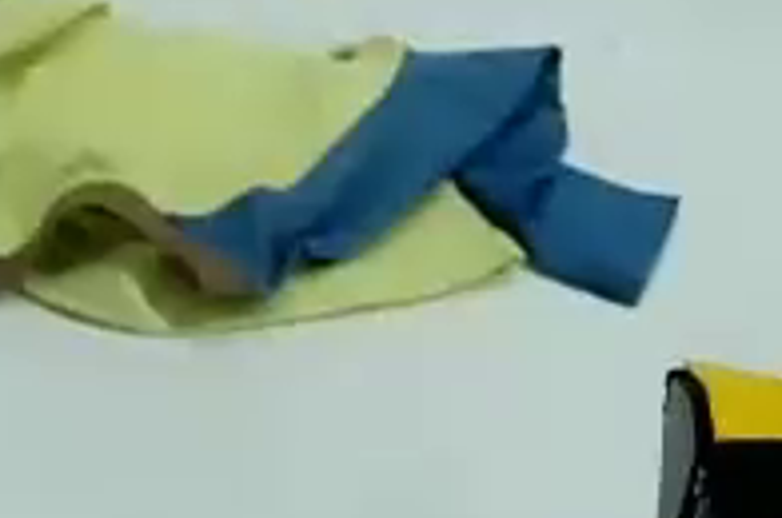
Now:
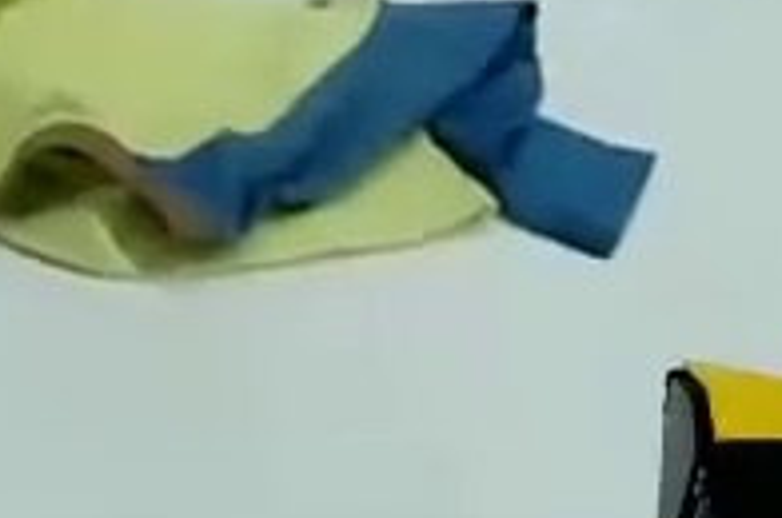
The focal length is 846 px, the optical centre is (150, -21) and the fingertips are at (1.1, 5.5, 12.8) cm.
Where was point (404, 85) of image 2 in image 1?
[429, 137]
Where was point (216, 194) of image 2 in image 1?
[247, 250]
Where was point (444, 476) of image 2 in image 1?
out of view
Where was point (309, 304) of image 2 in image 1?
[337, 358]
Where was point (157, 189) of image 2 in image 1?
[188, 246]
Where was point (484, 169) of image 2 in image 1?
[511, 219]
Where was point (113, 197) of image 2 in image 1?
[144, 254]
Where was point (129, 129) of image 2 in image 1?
[159, 187]
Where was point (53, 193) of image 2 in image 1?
[85, 250]
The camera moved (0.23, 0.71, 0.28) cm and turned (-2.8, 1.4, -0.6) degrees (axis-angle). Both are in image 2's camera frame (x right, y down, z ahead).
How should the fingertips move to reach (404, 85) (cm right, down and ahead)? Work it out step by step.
Match in image 1: (429, 137)
Lens distortion: too large to triangulate
Estimated depth ≈ 36.6 cm
Right of the camera ≈ 11.4 cm
Down from the camera ≈ 4.8 cm
From the fingertips = (right, down, depth) - fingertips = (11.4, 4.8, 36.6) - (1.1, 5.5, 12.8) = (10.3, -0.7, 23.8) cm
Between the fingers? no
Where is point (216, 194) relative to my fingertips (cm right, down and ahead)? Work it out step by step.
Match in image 1: (247, 250)
Lens distortion: too large to triangulate
Estimated depth ≈ 29.3 cm
Right of the camera ≈ 2.4 cm
Down from the camera ≈ 7.7 cm
From the fingertips = (right, down, depth) - fingertips = (2.4, 7.7, 29.3) - (1.1, 5.5, 12.8) = (1.3, 2.2, 16.5) cm
Between the fingers? no
